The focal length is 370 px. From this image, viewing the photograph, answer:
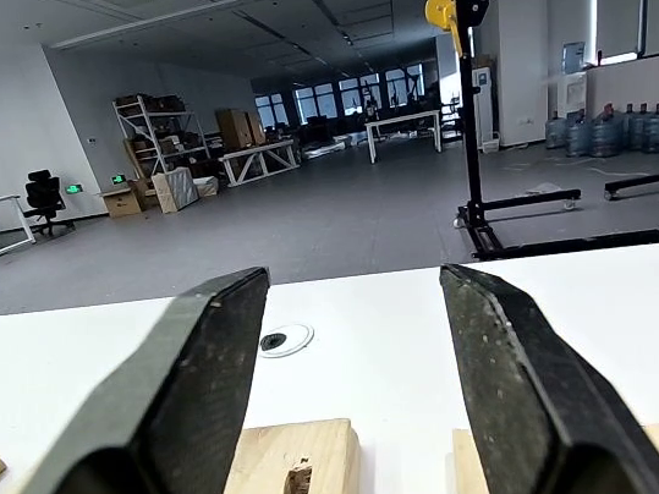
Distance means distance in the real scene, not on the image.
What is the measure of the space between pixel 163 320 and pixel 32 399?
41.9 centimetres

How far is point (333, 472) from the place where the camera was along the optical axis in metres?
0.19

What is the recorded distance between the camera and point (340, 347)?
0.34 meters

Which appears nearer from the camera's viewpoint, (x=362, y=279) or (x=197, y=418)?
(x=197, y=418)

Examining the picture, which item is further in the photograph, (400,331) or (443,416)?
(400,331)

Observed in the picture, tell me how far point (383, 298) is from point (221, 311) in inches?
13.60

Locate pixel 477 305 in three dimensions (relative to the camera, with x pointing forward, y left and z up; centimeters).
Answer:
(7.3, -3.0, -1.2)

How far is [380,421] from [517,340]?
218 mm

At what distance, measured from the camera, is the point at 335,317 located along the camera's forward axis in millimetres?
390

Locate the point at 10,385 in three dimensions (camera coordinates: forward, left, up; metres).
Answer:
(0.404, 0.339, -0.148)

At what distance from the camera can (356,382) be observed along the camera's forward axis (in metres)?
0.29

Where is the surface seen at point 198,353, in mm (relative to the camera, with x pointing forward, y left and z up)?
(63, 22, -18)

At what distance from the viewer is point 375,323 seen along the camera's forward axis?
0.36 meters

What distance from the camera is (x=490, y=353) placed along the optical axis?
0.07 m

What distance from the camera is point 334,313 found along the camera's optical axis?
399mm

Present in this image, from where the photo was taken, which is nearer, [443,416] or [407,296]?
[443,416]

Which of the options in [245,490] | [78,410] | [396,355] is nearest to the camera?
[78,410]

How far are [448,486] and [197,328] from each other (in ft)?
0.65

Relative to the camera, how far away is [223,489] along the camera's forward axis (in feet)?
0.24

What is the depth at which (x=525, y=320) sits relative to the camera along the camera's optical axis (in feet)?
0.21

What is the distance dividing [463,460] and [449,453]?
0.03 m

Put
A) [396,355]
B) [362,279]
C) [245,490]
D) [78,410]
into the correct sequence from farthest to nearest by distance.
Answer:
1. [362,279]
2. [396,355]
3. [245,490]
4. [78,410]

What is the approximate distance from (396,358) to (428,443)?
8.6 cm
